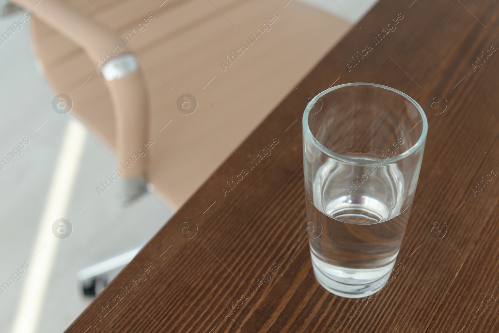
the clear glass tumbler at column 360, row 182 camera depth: 47.7 centimetres
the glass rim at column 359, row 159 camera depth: 41.7 centimetres
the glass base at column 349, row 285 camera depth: 49.8 centimetres
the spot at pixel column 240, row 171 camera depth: 59.0 centimetres
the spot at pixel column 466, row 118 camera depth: 61.2 centimetres
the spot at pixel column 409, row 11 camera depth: 73.4 centimetres
